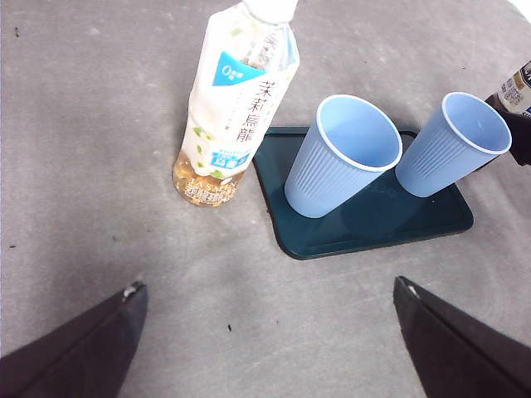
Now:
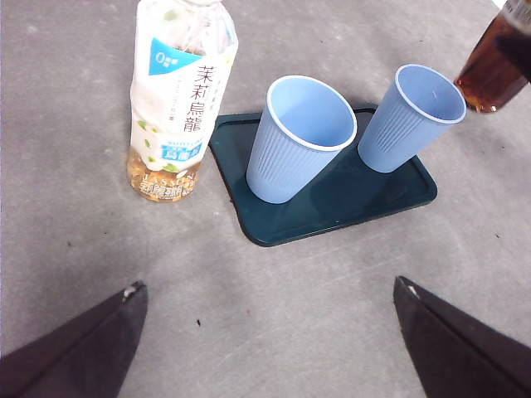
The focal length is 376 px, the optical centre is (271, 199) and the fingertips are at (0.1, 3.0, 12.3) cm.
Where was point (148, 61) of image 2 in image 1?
[214, 72]
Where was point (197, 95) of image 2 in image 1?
[254, 108]
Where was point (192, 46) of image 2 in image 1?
[255, 61]
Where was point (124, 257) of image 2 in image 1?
[164, 256]
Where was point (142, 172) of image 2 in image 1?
[188, 176]
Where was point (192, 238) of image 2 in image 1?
[228, 244]
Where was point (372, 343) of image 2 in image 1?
[399, 368]
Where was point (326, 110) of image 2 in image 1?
[372, 131]
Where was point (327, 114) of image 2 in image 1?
[373, 134]
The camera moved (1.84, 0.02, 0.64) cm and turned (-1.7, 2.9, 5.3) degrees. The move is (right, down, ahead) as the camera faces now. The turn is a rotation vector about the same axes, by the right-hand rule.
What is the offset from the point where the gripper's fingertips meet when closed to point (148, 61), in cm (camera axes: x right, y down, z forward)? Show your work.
Same point in image 1: (214, 72)
Lens distortion: small
With the camera's turn undone = (214, 72) rotated by (1.7, -2.9, -5.3) degrees = (181, 65)
Disparity in x = 181 - 148 = 33 px
Pixels from centre = 181 - 271 = -90 px
Depth = (focal length × move right - pixels from centre × move ahead) / disparity = (376 × 1.84 - (-90) × 0.64) / 33 = (691.84 - (-57.6)) / 33 = 749.44 / 33 = 22.7 cm
Right of the camera = (x - centre x) × depth / focal length = (148 - 271) × 22.7 / 376 = -7.4 cm
Down from the camera = (y - centre y) × depth / focal length = (61 - 199) × 22.7 / 376 = -8.3 cm
From the fingertips = (right, down, depth) - fingertips = (-7.4, -8.3, 22.7) - (0.1, 3.0, 12.3) = (-7.5, -11.3, 10.4) cm
Would the fingertips close on that exact spot? no
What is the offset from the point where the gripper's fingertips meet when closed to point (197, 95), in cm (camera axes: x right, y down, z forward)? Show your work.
Same point in image 1: (254, 108)
Lens distortion: small
With the camera's turn undone = (254, 108) rotated by (1.7, -2.9, -5.3) degrees = (226, 99)
Disparity in x = 226 - 197 = 29 px
Pixels from centre = 226 - 271 = -45 px
Depth = (focal length × move right - pixels from centre × move ahead) / disparity = (376 × 1.84 - (-45) × 0.64) / 29 = (691.84 - (-28.8)) / 29 = 720.64 / 29 = 24.8 cm
Right of the camera = (x - centre x) × depth / focal length = (197 - 271) × 24.8 / 376 = -4.9 cm
Down from the camera = (y - centre y) × depth / focal length = (95 - 199) × 24.8 / 376 = -6.9 cm
From the fingertips = (right, down, depth) - fingertips = (-4.9, -6.9, 24.8) - (0.1, 3.0, 12.3) = (-5.0, -9.9, 12.5) cm
Would the fingertips close on that exact spot? no
